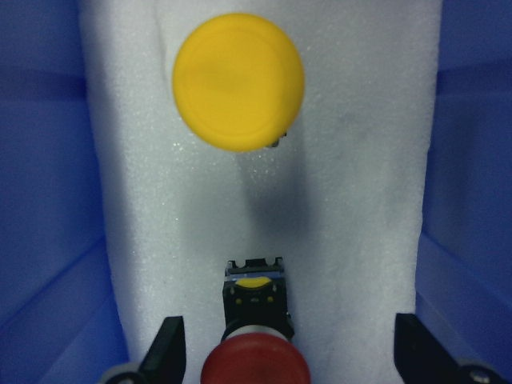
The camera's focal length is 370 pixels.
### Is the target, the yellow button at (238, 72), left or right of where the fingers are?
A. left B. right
A. left

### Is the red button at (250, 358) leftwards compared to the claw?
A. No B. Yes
B. Yes

